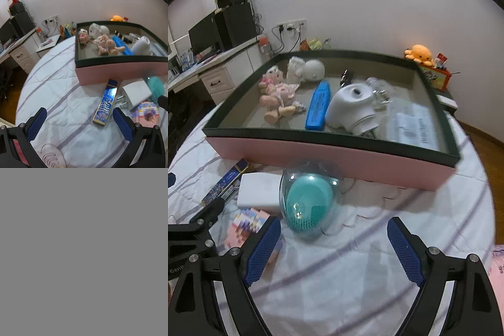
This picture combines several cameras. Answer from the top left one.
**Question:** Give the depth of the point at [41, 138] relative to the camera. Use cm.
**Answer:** 9.9 cm.

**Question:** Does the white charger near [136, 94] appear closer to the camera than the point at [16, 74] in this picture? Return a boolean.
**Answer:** true

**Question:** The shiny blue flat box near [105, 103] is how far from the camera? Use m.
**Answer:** Roughly 0.112 m.

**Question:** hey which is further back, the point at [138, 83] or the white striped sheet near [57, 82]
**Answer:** I think the white striped sheet near [57, 82].

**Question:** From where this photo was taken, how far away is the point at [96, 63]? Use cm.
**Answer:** The camera is 11.0 cm from the point at [96, 63].

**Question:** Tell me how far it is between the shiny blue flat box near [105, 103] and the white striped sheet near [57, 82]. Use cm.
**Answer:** ~10.4 cm

